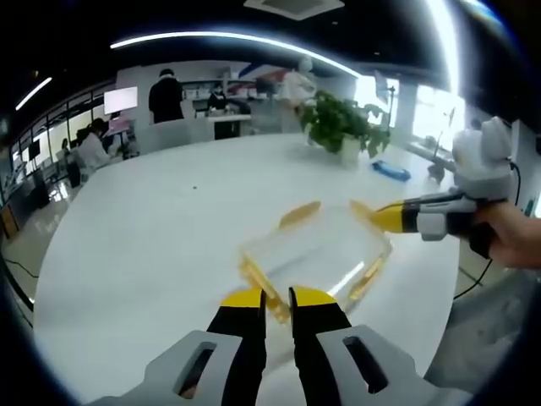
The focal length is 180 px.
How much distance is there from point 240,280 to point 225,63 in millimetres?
5338

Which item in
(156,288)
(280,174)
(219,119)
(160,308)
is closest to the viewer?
(160,308)

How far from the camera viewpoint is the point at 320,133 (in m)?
0.674

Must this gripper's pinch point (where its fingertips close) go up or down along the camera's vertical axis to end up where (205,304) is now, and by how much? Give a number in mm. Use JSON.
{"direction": "down", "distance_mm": 71}

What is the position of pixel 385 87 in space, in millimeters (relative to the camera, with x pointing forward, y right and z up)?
(1454, 1284, 1340)

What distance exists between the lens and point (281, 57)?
385.7cm

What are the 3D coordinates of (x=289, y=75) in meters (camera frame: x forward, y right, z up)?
(1.304, 0.126, 1.138)

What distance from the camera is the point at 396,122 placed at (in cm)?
355.6

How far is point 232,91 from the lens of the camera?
407.7 centimetres

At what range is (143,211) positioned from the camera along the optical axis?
326 millimetres

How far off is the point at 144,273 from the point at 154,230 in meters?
0.105

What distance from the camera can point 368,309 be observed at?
17.4 centimetres

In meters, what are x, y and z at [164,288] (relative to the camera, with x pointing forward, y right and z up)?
(0.185, -0.148, -0.114)

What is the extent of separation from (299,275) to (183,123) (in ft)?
3.290

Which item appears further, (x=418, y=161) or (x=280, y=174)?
(x=418, y=161)

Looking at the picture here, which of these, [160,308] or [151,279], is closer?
[160,308]

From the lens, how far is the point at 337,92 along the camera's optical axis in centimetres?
467.1

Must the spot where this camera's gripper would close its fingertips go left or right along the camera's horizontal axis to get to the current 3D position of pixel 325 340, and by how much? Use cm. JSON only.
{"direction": "right", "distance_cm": 2.2}

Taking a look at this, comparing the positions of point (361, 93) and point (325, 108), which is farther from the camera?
point (361, 93)

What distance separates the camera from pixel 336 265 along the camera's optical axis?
0.791 feet

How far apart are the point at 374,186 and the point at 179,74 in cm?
486.6

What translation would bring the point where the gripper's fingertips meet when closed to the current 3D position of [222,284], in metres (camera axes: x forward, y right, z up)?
(0.083, -0.066, -0.055)

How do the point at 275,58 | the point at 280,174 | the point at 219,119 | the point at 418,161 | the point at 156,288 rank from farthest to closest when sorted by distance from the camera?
the point at 275,58 → the point at 219,119 → the point at 418,161 → the point at 280,174 → the point at 156,288

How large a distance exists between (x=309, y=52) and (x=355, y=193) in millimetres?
4604

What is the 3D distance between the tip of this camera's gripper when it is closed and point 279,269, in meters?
0.120

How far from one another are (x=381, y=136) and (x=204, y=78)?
471.9 cm

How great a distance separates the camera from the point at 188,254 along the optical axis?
245mm
